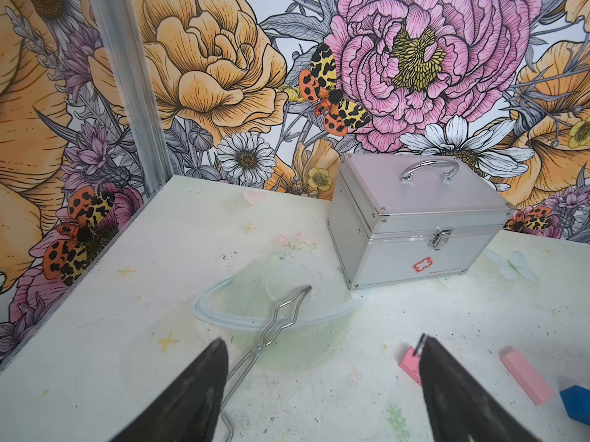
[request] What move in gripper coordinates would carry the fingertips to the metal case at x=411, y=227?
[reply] 12.7cm to the right, 8.9cm down, 24.6cm forward
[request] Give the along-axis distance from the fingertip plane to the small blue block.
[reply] around 11.5cm
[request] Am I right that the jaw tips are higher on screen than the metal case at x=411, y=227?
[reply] no
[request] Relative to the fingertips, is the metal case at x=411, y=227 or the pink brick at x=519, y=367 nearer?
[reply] the metal case
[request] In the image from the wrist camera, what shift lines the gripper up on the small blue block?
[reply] 34.0cm to the right, 27.1cm down
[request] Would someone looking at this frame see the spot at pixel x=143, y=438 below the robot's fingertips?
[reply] yes
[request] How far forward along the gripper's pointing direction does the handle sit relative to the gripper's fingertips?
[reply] around 33.7cm
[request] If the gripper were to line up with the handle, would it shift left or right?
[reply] right
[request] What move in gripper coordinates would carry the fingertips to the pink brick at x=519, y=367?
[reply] 28.8cm to the right, 26.5cm down, 16.5cm forward
